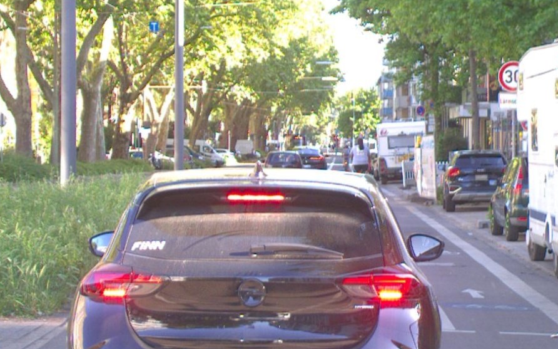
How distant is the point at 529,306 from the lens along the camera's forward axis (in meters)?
22.8

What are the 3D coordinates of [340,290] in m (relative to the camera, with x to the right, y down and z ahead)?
(0.26, 0.48, 8.99)

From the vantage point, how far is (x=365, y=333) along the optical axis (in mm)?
8970

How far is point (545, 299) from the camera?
78.6 ft

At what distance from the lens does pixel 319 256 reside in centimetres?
904

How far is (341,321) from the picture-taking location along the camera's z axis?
29.0 ft

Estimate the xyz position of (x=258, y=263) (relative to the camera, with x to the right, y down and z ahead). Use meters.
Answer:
(-0.09, 0.37, 9.01)

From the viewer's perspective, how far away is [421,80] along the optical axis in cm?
7967

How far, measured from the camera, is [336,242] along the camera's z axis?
9146 millimetres

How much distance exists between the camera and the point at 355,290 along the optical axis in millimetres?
8995

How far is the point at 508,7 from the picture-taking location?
41.4 meters
